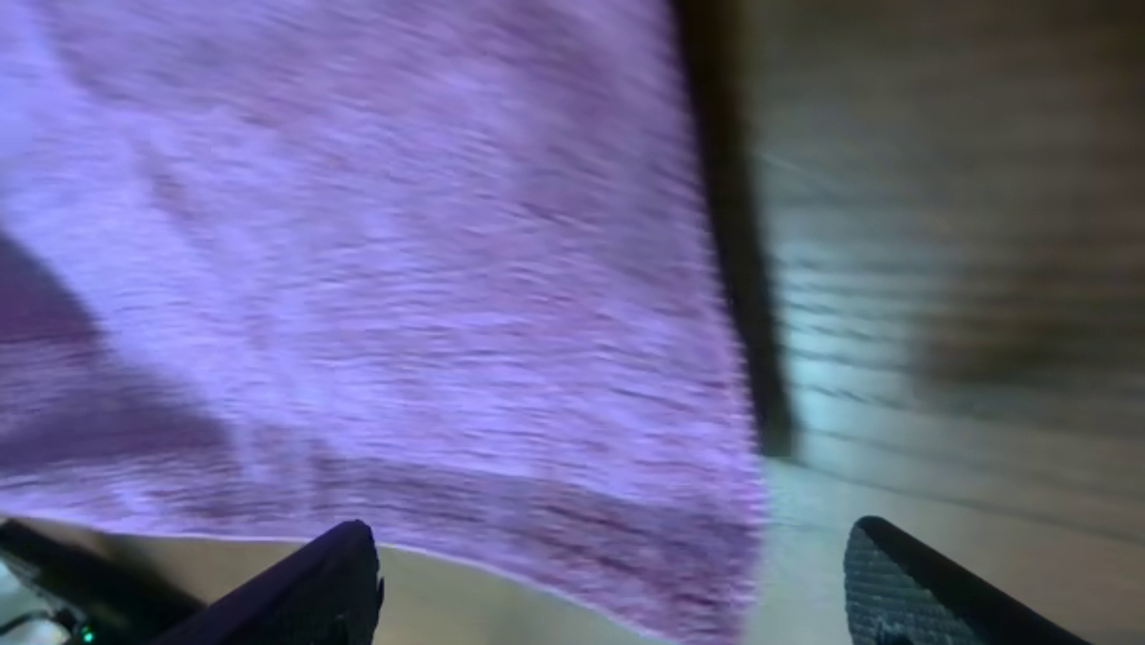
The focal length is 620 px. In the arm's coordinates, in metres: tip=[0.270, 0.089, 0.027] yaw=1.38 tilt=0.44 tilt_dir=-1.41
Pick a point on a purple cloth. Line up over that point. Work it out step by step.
Purple cloth: at (362, 307)
Spot straight below the gripper: (680, 418)
Gap right in the picture ≈ -0.083 m
Gap up in the picture ≈ 0.006 m
Picture right, in the arm's axes = (cos(yaw), sin(yaw)) = (cos(1.38), sin(1.38)) = (0.190, 0.982)
Picture up, in the arm's axes = (-sin(yaw), cos(yaw)) = (-0.982, 0.190)
Move = gap right × picture right + gap up × picture up = -0.083 × (0.190, 0.982) + 0.006 × (-0.982, 0.190) = (-0.022, -0.080) m
New position = tip + move = (0.270, 0.089) + (-0.022, -0.080) = (0.248, 0.009) m
Length of the move = √((-0.022)² + (-0.080)²) = 0.083 m
Lined up already (within 0.02 m)? 0.083 ≥ 0.02, so no
